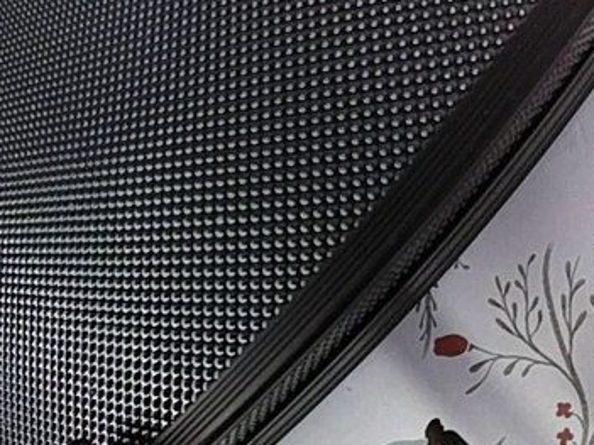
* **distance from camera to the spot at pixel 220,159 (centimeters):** 10
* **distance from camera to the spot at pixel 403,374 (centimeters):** 14
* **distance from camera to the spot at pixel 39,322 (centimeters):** 11
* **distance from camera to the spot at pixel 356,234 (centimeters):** 8
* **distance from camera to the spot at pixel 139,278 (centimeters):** 10
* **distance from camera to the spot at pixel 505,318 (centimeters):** 13
